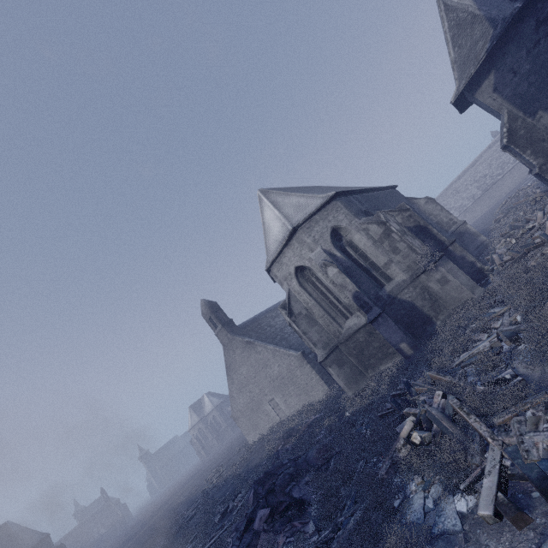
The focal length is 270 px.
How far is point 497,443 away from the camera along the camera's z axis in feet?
13.6

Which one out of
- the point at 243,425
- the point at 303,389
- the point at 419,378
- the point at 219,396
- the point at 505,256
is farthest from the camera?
the point at 219,396

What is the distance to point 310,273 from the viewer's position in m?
13.8

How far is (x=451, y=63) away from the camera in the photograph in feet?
44.7

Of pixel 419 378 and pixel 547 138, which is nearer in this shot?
pixel 419 378

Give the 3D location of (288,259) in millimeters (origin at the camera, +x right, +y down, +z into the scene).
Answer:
(752, -709, 13742)

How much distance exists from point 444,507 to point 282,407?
65.7 ft

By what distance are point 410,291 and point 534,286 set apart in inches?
184

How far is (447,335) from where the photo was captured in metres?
9.38

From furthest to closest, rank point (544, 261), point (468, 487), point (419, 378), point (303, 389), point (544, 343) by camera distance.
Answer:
point (303, 389) > point (544, 261) > point (419, 378) > point (544, 343) > point (468, 487)

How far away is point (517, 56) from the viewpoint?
437 inches

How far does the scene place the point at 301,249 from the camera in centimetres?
1319

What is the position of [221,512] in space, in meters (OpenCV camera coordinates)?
(-2.51, 11.38, 13.07)

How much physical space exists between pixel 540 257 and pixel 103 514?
364 feet

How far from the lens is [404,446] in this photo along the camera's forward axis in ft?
18.1

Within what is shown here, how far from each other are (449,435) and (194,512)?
20.3m

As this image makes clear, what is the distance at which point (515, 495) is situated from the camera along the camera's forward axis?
11.7 ft

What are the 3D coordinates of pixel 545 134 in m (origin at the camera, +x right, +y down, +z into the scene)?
(11.89, -6.14, 12.02)

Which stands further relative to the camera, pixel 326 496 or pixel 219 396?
pixel 219 396

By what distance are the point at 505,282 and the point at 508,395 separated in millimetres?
6501

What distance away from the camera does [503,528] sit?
10.8 feet

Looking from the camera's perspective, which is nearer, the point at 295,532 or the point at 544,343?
the point at 544,343

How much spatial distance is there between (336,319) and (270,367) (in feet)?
35.0
